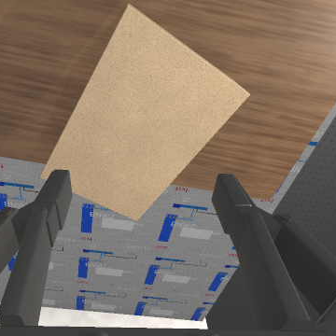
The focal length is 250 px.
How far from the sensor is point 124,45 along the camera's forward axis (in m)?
0.272

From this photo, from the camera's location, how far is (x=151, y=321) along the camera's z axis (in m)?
0.727

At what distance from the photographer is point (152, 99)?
1.018ft

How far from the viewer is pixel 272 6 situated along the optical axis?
1.083ft

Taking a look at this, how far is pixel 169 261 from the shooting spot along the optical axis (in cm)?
59.8

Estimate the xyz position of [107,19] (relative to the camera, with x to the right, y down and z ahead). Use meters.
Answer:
(-0.078, -0.186, 0.308)

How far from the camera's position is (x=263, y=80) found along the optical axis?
381 millimetres

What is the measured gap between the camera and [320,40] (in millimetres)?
361

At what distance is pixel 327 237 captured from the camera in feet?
5.248

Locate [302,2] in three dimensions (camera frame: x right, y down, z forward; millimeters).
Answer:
(157, -199, 332)

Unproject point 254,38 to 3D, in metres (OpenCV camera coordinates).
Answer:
(0.107, -0.167, 0.347)

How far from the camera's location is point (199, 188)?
1.572ft
